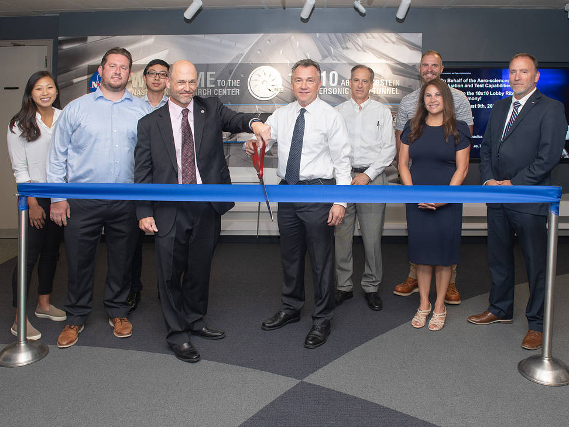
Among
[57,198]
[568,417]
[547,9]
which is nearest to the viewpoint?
[568,417]

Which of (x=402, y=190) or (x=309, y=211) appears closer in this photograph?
(x=402, y=190)

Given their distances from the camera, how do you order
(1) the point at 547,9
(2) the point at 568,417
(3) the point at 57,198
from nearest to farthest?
(2) the point at 568,417
(3) the point at 57,198
(1) the point at 547,9

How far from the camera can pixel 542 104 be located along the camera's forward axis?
2956 mm

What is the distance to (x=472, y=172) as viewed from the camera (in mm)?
6136

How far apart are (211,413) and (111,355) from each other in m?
0.90

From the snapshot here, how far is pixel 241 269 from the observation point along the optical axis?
4.86 metres

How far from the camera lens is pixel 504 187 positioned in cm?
248

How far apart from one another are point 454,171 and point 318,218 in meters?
1.02

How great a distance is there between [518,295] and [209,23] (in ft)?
15.2

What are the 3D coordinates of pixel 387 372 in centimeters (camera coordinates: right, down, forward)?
(54, 84, 261)

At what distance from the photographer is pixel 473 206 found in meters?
5.92

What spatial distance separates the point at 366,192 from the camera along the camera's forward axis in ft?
8.49

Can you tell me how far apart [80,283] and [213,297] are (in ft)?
3.83

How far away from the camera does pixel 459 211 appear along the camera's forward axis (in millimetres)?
3238

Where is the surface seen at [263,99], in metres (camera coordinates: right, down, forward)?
(-0.26, -1.39, 6.03)

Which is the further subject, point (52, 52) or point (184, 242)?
point (52, 52)

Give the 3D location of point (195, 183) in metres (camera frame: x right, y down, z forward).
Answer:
(-0.50, -0.17, 2.81)

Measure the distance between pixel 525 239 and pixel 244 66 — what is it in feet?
13.5

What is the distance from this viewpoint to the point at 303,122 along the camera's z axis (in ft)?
9.87

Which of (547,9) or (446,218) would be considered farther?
(547,9)

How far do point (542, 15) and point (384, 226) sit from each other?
320cm

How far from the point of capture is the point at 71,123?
2889 mm
